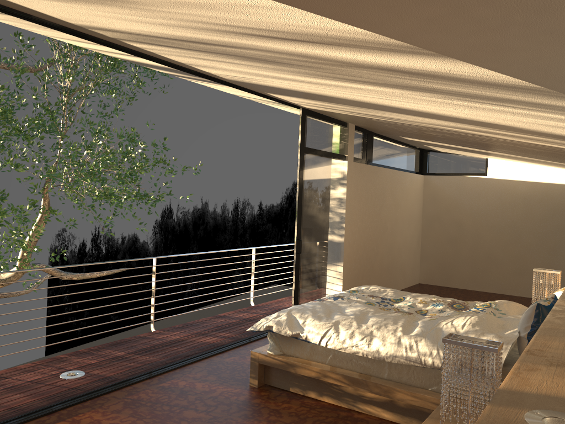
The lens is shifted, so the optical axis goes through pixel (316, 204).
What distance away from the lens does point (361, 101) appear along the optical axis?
412 cm

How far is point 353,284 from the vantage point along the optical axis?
6.69 metres

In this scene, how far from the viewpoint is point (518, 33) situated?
189 centimetres

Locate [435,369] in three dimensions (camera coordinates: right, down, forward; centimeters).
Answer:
(75, 104, 308)

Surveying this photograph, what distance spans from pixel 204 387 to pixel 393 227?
15.5 feet

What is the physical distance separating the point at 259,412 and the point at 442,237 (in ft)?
20.0

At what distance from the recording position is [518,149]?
583 centimetres

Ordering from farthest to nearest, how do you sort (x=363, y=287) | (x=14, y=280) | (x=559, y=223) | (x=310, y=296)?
(x=14, y=280), (x=559, y=223), (x=310, y=296), (x=363, y=287)

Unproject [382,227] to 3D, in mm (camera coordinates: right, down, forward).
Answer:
(1007, 343, 7440)

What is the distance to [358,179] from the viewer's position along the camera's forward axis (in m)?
6.68

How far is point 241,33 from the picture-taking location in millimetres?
2434

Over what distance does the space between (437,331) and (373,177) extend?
4.08 meters

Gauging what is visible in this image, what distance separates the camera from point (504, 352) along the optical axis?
285 centimetres

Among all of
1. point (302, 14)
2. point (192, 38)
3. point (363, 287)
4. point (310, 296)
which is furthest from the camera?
point (310, 296)

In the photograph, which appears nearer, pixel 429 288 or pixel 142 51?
pixel 142 51

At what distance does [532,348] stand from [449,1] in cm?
123

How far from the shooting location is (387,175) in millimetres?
7516

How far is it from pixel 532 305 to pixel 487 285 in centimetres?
549

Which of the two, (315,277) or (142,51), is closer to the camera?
(142,51)

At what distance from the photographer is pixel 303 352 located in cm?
361

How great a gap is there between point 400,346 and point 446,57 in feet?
6.17

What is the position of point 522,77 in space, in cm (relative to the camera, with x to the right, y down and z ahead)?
(98, -61, 232)

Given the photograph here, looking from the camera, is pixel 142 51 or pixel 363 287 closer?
pixel 142 51
